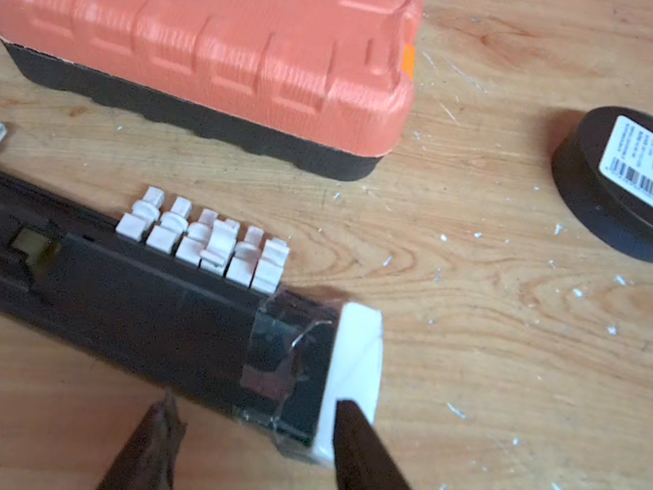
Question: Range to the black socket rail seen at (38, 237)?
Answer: 136 mm

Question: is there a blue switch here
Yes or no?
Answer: No

